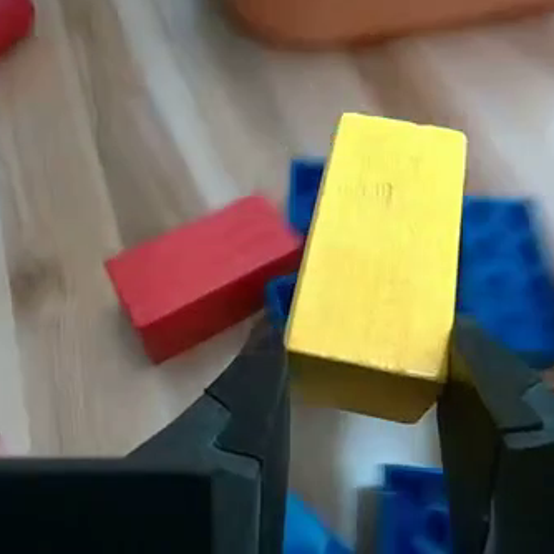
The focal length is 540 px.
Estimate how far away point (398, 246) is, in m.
0.106
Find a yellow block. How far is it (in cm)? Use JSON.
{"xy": [370, 320], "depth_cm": 9.8}
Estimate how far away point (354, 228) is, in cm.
10.8
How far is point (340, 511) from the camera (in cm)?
16.6
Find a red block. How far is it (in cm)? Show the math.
Position in the image: (189, 277)
Opposite edges: (127, 314), (292, 231)
Size in pixels = √((292 - 127)² + (314 - 231)²) = 185 px
True size ≈ 6.0 cm
Distance = focal length × true size / size in pixels = 540 × 6.0 / 185 = 17.5 cm
